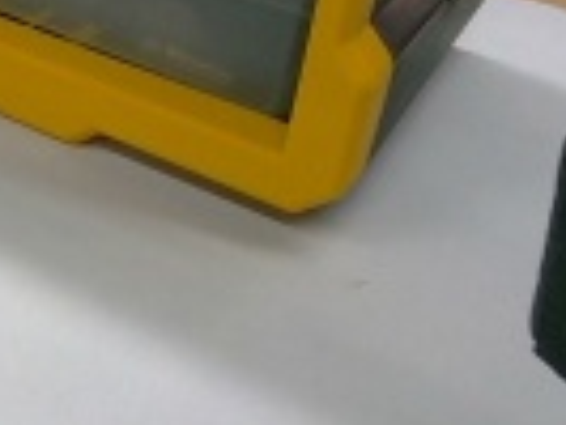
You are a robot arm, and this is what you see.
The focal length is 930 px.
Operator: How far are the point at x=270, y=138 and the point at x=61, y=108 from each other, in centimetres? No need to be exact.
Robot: About 6 cm apart.
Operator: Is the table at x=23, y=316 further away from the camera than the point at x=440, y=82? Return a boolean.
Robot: False
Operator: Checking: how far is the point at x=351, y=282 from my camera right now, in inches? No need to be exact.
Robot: Around 9 in.
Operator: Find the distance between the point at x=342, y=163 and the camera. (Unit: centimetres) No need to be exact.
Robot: Maybe 23 cm.
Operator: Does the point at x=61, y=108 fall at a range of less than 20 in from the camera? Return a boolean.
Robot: True
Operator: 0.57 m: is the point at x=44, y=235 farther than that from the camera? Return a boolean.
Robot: False
